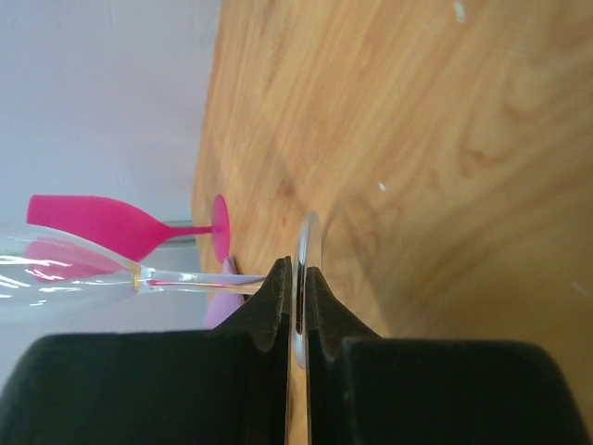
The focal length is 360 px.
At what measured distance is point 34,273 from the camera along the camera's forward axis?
177 mm

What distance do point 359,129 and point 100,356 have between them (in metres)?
0.144

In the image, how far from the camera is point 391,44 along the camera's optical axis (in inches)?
5.41

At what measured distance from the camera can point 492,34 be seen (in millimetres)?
100

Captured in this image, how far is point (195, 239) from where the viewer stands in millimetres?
534

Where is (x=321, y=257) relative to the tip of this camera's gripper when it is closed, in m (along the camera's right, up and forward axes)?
(0.011, 0.002, 0.045)

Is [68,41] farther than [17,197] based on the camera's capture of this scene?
No

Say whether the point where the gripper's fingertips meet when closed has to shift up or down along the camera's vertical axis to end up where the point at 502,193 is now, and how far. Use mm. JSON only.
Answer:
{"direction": "up", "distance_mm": 28}

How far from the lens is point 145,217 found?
35.1cm

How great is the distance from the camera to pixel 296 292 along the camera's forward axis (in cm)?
11.1

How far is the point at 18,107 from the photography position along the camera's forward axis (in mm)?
372

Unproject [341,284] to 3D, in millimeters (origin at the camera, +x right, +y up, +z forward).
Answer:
(19, -29, 179)

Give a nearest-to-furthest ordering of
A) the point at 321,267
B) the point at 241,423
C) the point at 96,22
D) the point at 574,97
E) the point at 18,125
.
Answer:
the point at 241,423 → the point at 574,97 → the point at 321,267 → the point at 96,22 → the point at 18,125

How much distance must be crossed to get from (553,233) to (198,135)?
44.8 centimetres

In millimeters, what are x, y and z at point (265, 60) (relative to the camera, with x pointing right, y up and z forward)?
(-26, 117, 255)

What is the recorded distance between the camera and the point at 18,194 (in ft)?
1.489

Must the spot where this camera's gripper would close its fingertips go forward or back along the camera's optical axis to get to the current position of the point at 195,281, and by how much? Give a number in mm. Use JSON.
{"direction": "forward", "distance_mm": 32}

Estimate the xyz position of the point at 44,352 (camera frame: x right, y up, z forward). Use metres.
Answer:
(-0.024, -0.012, 0.033)

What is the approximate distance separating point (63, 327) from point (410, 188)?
0.497m

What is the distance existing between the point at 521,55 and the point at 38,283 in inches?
8.59

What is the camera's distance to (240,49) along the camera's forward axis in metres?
0.305

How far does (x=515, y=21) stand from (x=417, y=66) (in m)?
0.036

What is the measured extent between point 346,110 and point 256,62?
139 mm

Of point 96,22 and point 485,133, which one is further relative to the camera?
point 96,22

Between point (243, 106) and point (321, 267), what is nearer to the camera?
point (321, 267)

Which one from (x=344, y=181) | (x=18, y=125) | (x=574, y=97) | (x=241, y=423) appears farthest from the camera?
(x=18, y=125)

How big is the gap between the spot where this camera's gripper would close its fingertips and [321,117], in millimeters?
85
